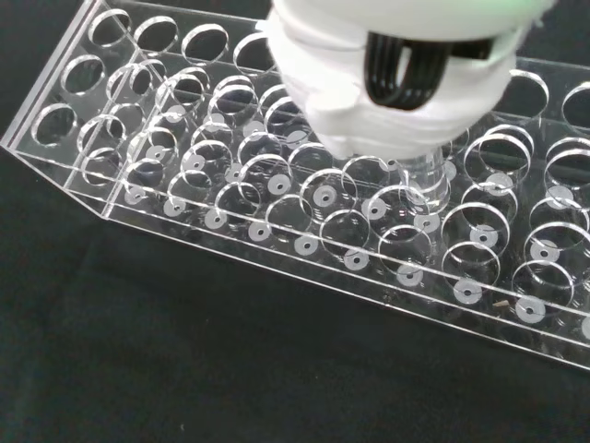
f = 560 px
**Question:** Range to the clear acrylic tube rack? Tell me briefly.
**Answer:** 29.0 cm, roughly.

